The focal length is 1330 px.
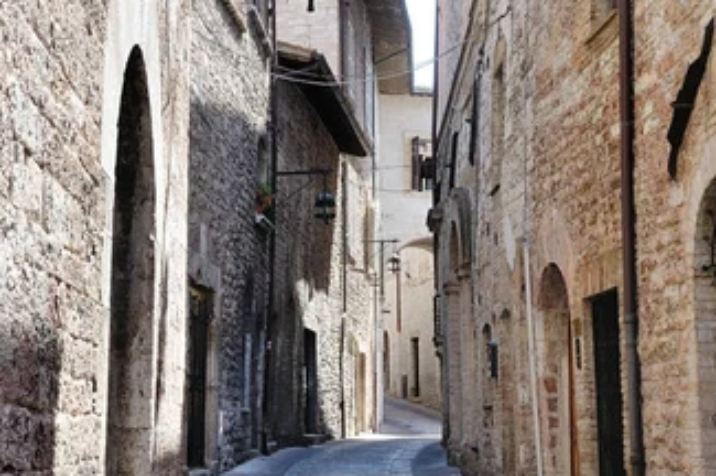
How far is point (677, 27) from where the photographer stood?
7733 mm

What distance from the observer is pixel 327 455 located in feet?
63.2

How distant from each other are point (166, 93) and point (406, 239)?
28.0 meters

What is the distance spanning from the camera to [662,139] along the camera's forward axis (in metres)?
8.01

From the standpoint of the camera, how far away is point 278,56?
1985 centimetres

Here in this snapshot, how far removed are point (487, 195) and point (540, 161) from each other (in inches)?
123

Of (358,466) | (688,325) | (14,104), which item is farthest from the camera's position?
(358,466)

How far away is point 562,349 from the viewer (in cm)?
1124

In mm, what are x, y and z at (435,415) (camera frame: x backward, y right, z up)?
(-35508, 2072, -4763)

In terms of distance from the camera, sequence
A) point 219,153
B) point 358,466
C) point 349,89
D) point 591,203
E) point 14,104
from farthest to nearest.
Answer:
point 349,89 → point 358,466 → point 219,153 → point 591,203 → point 14,104

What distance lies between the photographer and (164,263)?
6.69m

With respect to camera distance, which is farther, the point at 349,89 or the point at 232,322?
the point at 349,89

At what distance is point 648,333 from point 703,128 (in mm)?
1638

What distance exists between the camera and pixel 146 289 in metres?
6.19

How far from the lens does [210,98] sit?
13733mm

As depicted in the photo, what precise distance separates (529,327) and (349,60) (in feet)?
49.3

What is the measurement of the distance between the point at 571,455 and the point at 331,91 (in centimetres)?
1124

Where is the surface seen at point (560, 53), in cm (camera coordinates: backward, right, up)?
(-1079, 164, 149)

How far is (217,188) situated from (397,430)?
17.9 meters

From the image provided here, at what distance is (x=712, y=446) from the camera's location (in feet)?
23.9

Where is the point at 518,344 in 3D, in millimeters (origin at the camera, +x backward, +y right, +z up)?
(-12063, 1467, -975)

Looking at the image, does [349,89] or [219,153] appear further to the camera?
[349,89]

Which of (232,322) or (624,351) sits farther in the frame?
(232,322)
